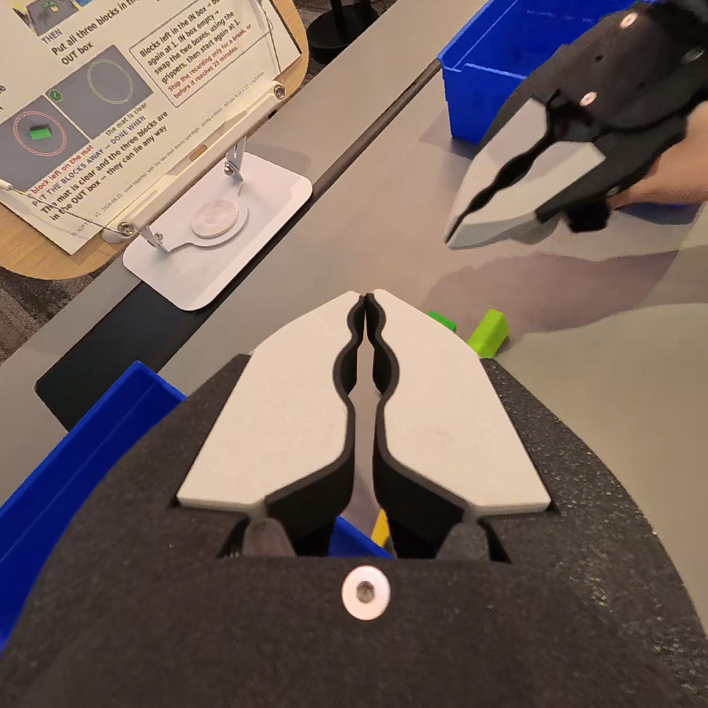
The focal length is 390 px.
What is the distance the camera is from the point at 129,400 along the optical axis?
320 mm

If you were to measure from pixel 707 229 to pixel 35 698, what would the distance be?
0.509m

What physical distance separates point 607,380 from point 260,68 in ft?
1.375

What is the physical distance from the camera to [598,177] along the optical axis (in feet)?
0.601

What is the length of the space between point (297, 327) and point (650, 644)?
88 millimetres

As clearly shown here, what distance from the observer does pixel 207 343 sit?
0.428m

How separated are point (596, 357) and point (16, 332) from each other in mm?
1919

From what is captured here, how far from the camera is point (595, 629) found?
1.92 inches

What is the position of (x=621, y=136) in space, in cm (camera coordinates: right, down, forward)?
(13.3, -10.8, 17.8)

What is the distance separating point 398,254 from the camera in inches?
16.50

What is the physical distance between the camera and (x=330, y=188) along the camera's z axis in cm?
48.0

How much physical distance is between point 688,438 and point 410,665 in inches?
13.98

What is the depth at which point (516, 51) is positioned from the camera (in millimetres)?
483

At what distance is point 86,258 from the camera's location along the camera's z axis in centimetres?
32.3

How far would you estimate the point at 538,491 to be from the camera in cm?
6.7

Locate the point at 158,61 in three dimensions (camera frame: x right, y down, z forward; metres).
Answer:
(-0.156, -0.237, 0.299)

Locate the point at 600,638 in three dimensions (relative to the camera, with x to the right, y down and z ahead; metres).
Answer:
(0.029, 0.033, 0.048)

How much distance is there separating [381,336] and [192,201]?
0.512m
